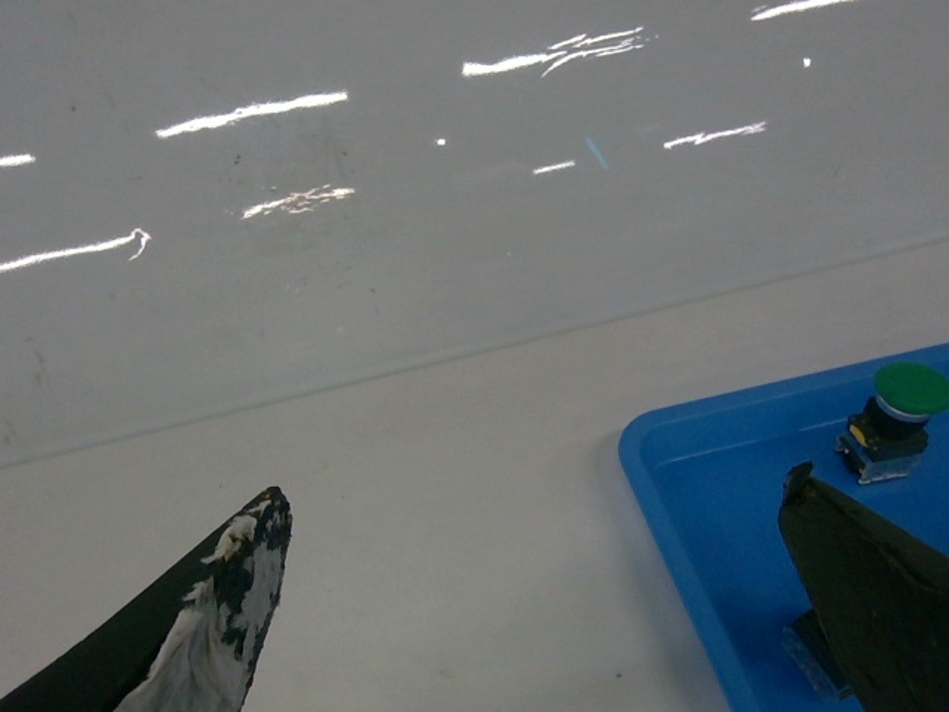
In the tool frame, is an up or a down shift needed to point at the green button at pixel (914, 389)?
Down.

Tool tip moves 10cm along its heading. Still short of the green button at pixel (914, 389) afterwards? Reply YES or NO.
YES.

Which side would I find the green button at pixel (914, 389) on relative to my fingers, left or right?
Right.

